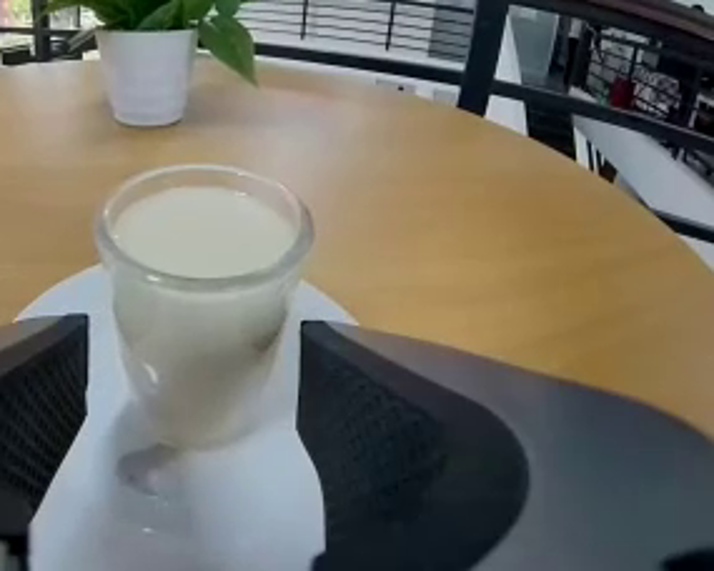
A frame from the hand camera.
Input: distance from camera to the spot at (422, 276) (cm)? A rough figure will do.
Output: 23cm
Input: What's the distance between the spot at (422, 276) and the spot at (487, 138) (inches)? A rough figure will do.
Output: 12in
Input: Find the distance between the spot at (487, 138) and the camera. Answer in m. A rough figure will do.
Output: 0.46m
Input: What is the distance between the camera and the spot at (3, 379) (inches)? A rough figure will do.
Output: 2in
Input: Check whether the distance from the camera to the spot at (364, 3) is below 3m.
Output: no
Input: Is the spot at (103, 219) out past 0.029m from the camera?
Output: yes
